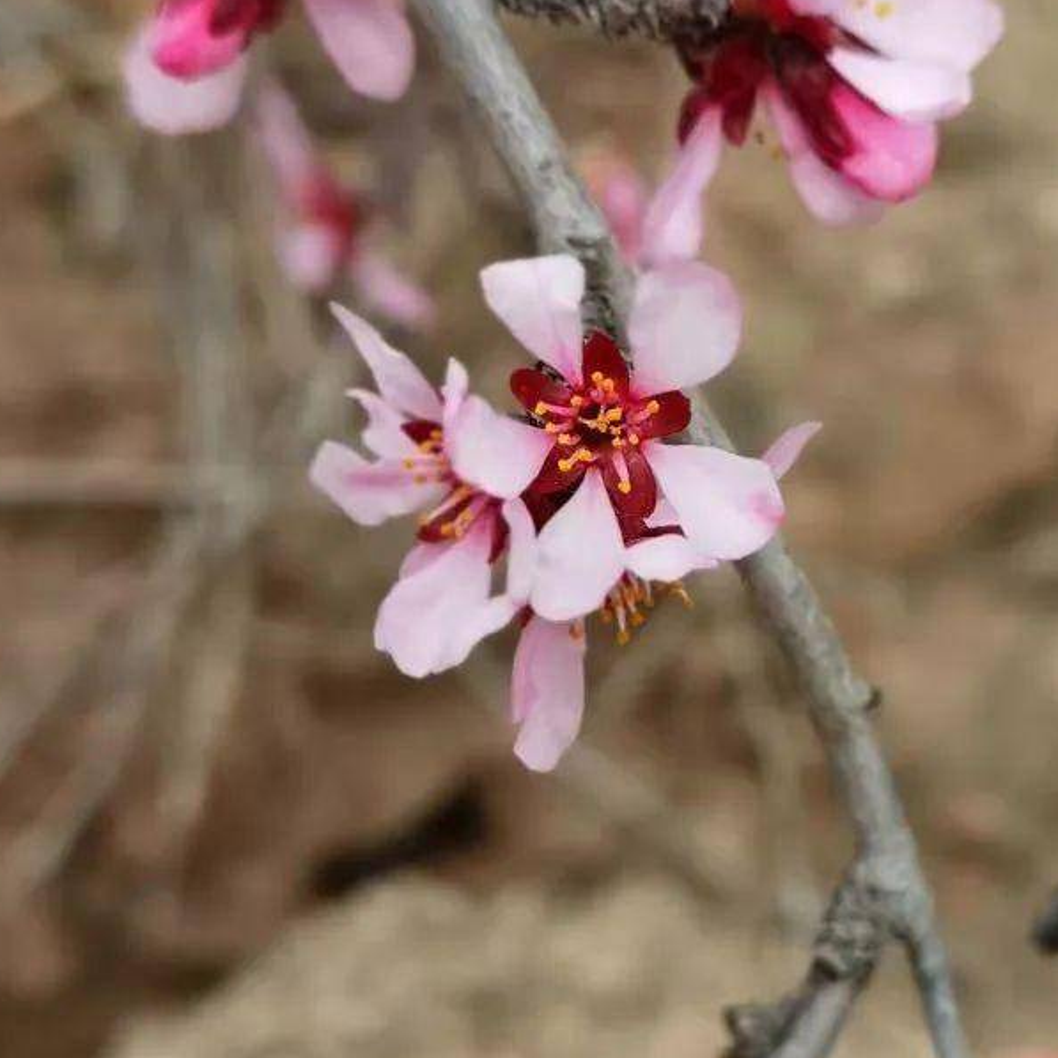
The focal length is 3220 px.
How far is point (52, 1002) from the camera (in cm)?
43.3
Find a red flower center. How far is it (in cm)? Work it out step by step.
Location: (598, 431)
Endpoints: (585, 335), (631, 530)
Size in pixels = sqrt((631 - 585)^2 + (530 - 335)^2) = 200 px
True size ≈ 1.5 cm
Depth = focal length * true size / size in pixels = 3220 * 1.5 / 200 = 24.1 cm
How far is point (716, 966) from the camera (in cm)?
43.0
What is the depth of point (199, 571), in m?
0.443
